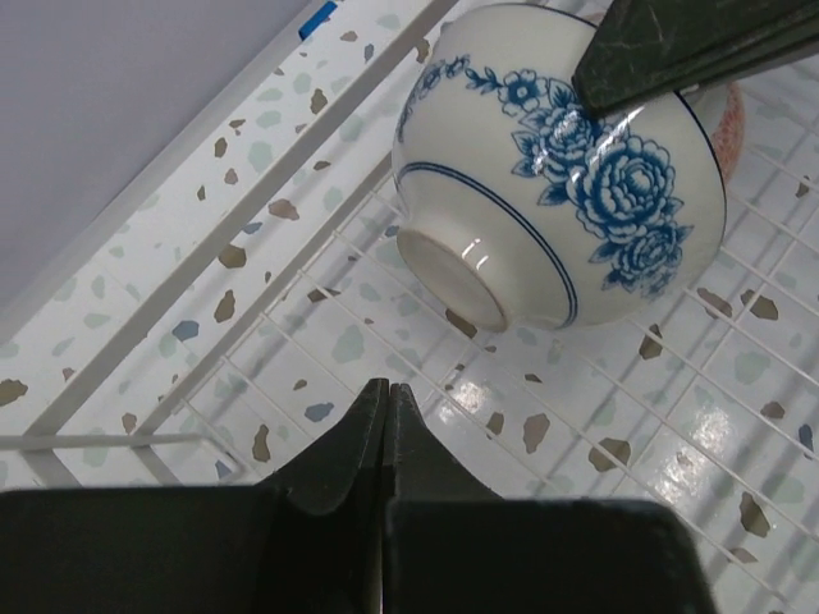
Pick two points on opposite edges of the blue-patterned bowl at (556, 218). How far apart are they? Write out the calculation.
True size ≈ 9.0 cm
Edges: (396, 174), (713, 154)
Size in pixels = √((713 - 396)² + (174 - 154)²) = 318 px
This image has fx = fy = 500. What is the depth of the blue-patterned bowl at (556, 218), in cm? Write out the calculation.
Depth = focal length · true size / size in pixels = 500 · 9.0 / 318 = 14.2 cm
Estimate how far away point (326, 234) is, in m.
0.288
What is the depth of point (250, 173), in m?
0.305
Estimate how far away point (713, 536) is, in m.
0.236
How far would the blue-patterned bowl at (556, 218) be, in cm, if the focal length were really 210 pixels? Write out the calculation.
Depth = focal length · true size / size in pixels = 210 · 9.0 / 318 = 5.9 cm
